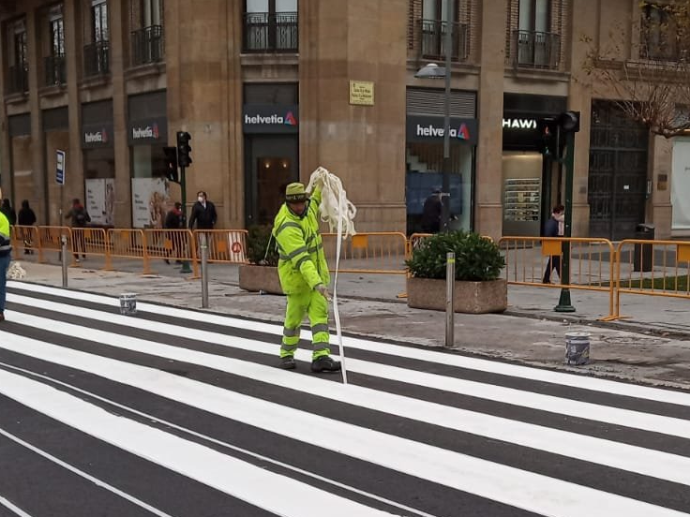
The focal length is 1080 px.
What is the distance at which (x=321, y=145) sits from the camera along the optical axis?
29.4 meters

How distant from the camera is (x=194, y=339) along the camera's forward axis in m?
13.6

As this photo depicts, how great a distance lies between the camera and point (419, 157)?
31017mm

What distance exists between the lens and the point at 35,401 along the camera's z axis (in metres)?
9.42

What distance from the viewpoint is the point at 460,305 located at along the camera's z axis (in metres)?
16.6

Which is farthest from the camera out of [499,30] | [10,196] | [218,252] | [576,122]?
[10,196]

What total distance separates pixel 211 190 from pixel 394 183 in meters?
5.02

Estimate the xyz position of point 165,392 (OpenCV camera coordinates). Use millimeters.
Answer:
(-1638, 1229, 9784)

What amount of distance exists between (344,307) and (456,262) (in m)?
2.23

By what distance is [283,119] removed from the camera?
29802mm

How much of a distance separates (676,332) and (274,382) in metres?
6.24

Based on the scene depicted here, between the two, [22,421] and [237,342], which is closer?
[22,421]

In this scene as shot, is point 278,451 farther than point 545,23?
No

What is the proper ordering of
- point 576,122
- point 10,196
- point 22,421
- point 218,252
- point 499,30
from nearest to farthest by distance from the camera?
point 22,421 < point 576,122 < point 218,252 < point 499,30 < point 10,196

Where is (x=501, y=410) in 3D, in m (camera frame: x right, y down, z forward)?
(1.32, 1.28, 8.99)

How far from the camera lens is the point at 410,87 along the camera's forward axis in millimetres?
30449

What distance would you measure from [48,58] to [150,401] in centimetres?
3215

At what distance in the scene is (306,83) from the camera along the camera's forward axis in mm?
29636

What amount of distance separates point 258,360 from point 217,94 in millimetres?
19195

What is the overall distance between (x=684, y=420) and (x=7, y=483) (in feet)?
17.2

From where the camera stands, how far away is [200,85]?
98.4 feet

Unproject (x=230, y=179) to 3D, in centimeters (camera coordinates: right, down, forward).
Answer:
(-314, -214, 2992)

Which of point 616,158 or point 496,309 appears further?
point 616,158
